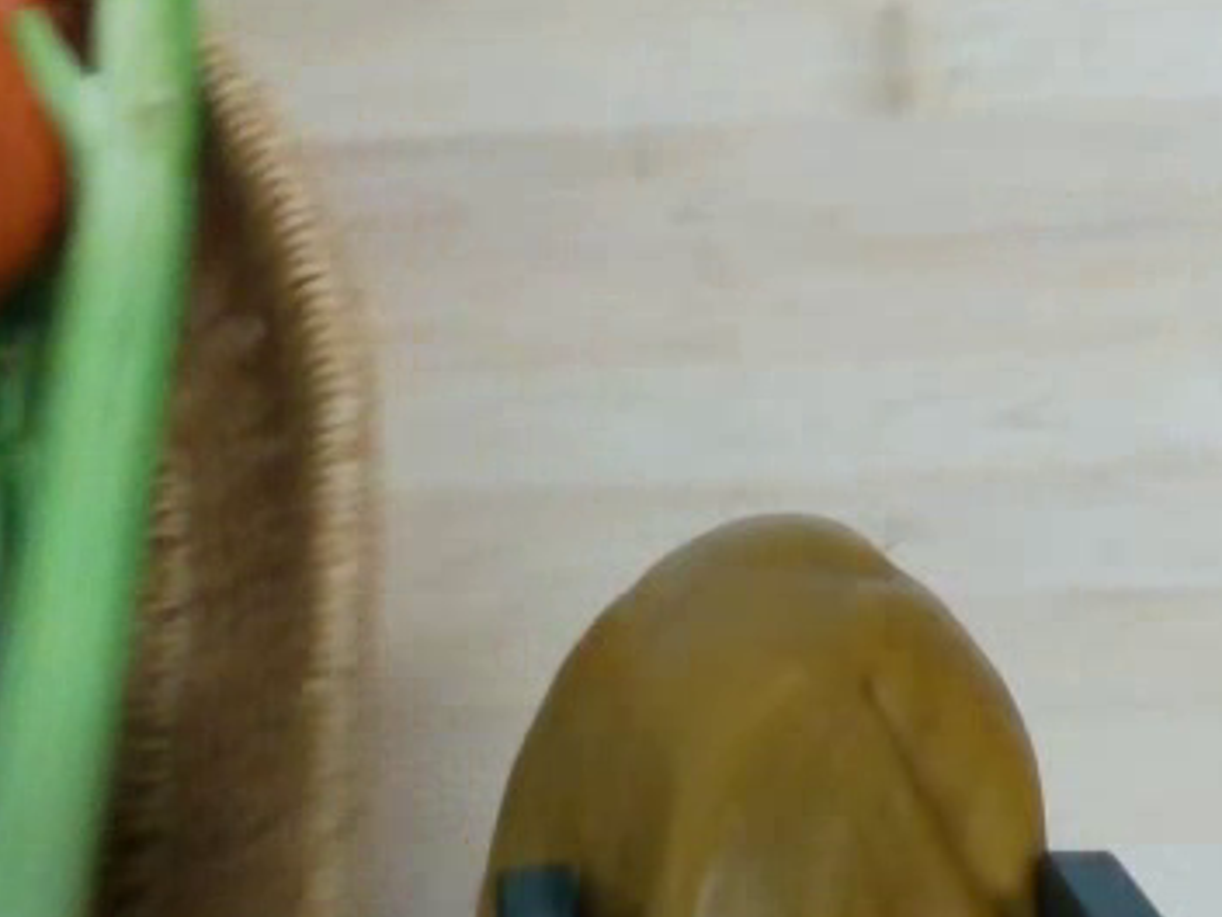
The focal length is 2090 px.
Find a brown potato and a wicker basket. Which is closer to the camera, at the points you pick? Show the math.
Brown potato: at (800, 890), depth ≈ 17.8 cm
Wicker basket: at (244, 595), depth ≈ 38.7 cm
Compare the depths: 17.8 < 38.7
Closer: brown potato
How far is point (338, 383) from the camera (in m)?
0.33
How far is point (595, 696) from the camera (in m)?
0.20
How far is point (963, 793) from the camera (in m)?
0.19
